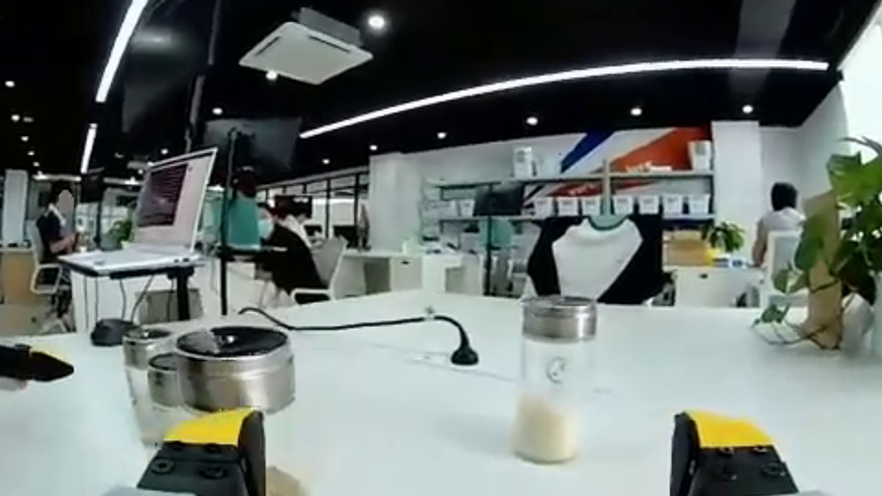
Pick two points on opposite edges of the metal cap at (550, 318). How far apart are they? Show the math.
Real span ≈ 4.9 cm
Edges: (524, 318), (596, 318)
Span in the image = 596 − 524 = 72 px
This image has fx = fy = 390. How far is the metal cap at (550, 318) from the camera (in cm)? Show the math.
Depth = focal length × real span / span in the image = 390 × 4.9 / 72 = 26.5 cm
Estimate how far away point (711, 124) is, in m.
4.179
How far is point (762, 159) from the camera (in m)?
3.794
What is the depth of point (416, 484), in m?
0.225
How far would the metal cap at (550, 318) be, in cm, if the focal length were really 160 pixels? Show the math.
Depth = focal length × real span / span in the image = 160 × 4.9 / 72 = 10.9 cm
